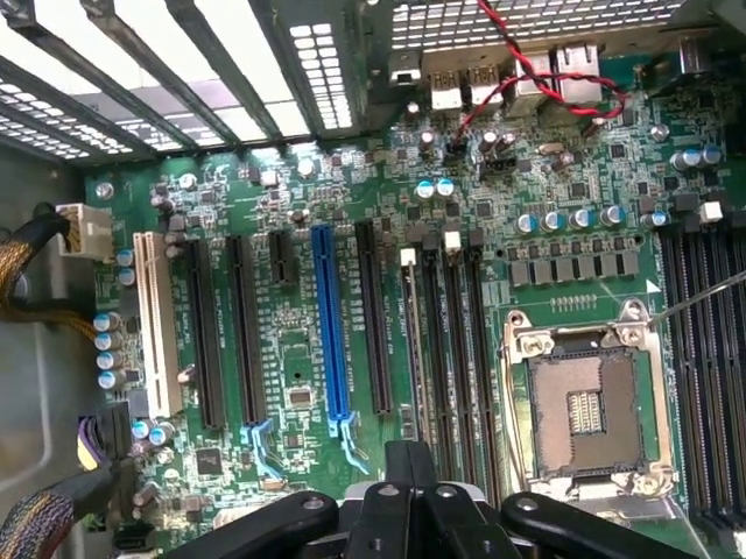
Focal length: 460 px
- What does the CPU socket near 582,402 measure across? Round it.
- I'd put it at 8 cm.
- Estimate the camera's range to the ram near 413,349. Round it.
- 22 cm or so.
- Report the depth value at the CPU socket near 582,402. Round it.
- About 22 cm from the camera.
